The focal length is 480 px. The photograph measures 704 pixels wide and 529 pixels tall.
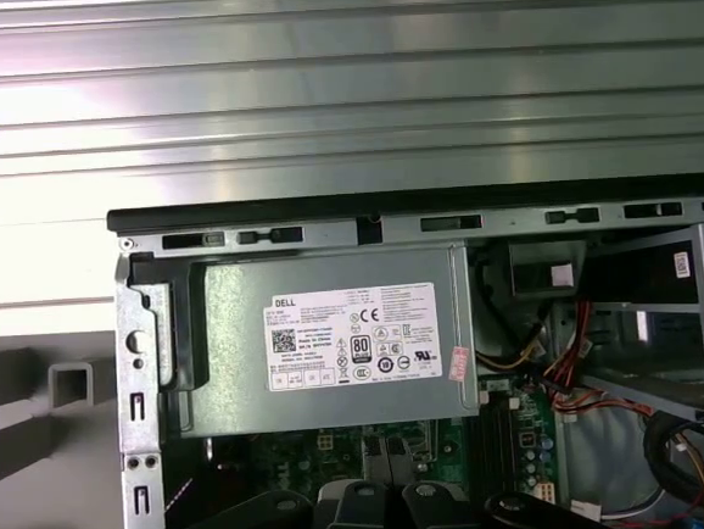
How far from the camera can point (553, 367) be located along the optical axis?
323mm

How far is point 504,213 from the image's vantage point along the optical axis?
0.211 metres

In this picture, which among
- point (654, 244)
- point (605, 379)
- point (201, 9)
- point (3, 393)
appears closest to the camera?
point (654, 244)

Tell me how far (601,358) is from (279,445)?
0.242 metres

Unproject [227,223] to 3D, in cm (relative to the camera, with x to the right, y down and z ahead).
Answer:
(-5.4, -1.7, 20.8)

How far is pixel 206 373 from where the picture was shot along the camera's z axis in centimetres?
21.2

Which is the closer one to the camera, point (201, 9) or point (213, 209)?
point (213, 209)

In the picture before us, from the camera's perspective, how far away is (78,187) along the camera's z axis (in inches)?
14.86

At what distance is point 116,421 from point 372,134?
0.969ft

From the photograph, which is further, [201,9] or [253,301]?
[201,9]

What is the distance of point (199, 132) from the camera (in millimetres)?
383

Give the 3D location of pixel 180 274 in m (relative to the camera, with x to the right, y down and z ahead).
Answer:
(-0.074, 0.005, 0.207)

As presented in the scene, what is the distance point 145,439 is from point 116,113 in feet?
0.939

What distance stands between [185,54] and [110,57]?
0.198 ft

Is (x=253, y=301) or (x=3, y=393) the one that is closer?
(x=253, y=301)

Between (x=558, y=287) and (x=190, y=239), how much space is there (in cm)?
16.8

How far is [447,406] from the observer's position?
214 mm

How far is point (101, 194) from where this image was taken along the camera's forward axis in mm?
377

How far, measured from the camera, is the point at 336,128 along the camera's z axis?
1.264ft

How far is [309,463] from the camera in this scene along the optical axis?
345mm

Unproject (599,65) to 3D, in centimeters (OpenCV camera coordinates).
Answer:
(20.4, -16.4, 39.4)

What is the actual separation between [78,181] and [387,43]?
26.9 centimetres

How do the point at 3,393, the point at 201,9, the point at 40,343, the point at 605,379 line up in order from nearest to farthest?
1. the point at 605,379
2. the point at 3,393
3. the point at 40,343
4. the point at 201,9
